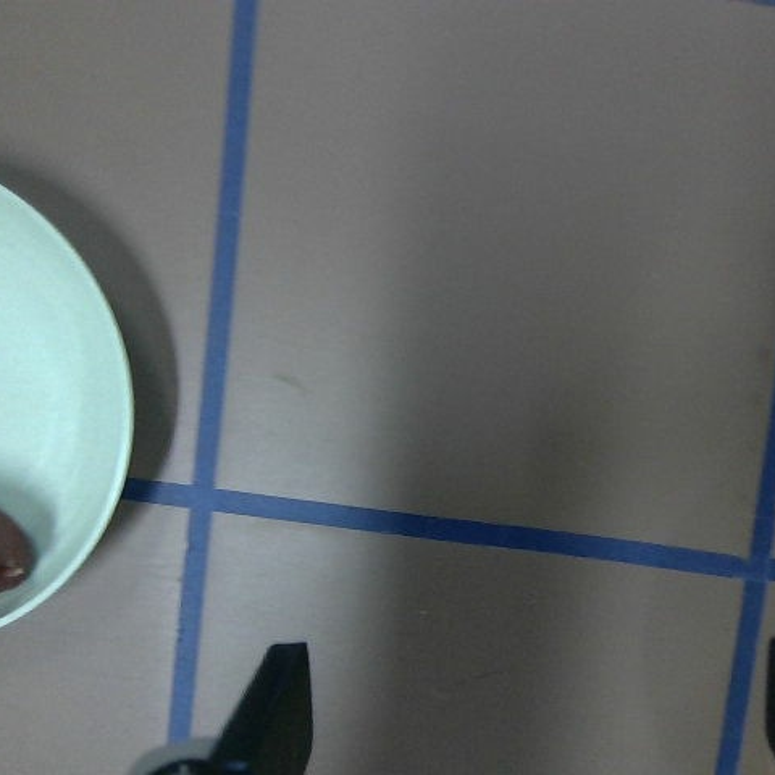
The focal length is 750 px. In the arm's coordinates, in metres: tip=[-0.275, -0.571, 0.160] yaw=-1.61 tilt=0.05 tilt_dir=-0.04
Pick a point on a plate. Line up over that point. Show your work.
Plate: at (42, 375)
Going straight down, the gripper lands at: (505, 501)
Error right in the image ≈ -0.196 m
Error up in the image ≈ 0.056 m
Image right, in the arm's axes = (cos(yaw), sin(yaw)) = (cos(-1.61), sin(-1.61)) = (-0.039, -0.999)
Image up, in the arm's axes = (-sin(yaw), cos(yaw)) = (0.999, -0.039)
Move = error right · image right + error up · image up = -0.196 · (-0.039, -0.999) + 0.056 · (0.999, -0.039) = (0.064, 0.194) m
Target = tip + move = (-0.275, -0.571) + (0.064, 0.194) = (-0.211, -0.377) m
Length of the move = √(0.064² + 0.194²) = 0.204 m
Already lined up (within 0.02 m)? 0.204 ≥ 0.02, so no
